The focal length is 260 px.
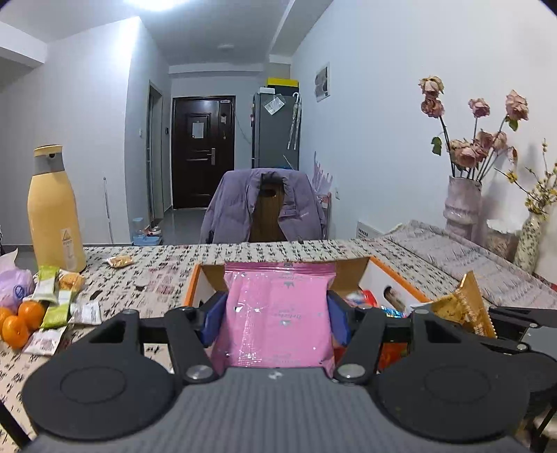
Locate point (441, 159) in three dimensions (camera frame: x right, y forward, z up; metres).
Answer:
(0.707, 0.928, 0.316)

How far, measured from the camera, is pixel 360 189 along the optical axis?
66.36 inches

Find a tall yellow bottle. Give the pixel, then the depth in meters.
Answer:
[54,212], 0.418 meters

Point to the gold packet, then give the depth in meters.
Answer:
[462,307], 0.147 meters

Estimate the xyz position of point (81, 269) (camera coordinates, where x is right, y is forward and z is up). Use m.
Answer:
(-0.478, 0.504, -0.090)

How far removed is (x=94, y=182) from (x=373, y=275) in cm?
286.3

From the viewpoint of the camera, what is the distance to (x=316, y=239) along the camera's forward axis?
1353 mm

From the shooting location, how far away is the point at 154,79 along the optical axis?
2.989m

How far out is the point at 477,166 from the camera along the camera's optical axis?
2.001 feet

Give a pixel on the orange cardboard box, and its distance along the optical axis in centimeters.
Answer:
[393, 279], 40.6 centimeters

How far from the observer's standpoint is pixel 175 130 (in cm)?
422.6

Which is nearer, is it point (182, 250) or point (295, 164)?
point (182, 250)

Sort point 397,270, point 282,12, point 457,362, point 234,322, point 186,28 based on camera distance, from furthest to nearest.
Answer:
point 186,28 > point 282,12 > point 397,270 > point 234,322 > point 457,362

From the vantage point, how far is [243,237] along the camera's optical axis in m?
1.271

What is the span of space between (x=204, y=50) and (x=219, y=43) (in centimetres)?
36.2

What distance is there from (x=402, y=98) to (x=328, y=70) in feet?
3.923

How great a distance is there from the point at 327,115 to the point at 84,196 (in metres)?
2.655

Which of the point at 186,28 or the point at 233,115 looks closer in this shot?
the point at 186,28

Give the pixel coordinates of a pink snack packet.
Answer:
(276, 313)

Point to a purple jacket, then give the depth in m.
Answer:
(235, 204), 1.252 m

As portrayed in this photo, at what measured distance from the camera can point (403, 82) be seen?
108.1cm

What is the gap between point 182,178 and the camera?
4.485 m
